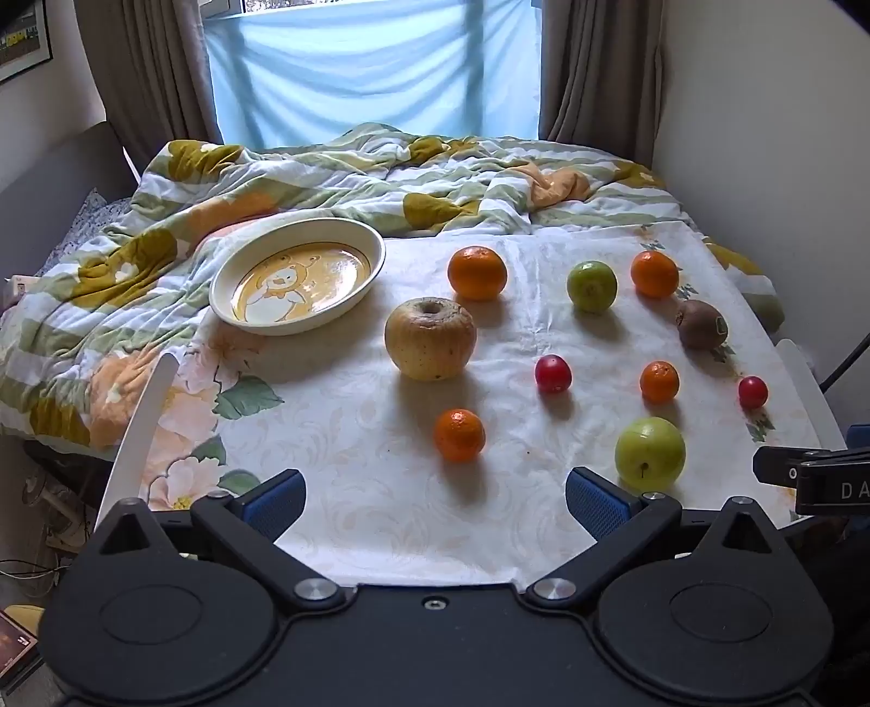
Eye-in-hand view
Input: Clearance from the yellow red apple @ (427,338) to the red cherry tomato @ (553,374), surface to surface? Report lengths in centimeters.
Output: 6
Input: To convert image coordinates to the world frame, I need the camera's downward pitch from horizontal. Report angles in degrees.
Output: 48
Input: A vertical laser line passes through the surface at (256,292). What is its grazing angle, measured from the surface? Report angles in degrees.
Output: 88
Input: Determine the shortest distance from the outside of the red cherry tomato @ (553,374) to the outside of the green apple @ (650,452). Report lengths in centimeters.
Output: 6
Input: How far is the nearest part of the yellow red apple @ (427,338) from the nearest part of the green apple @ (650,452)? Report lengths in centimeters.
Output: 12
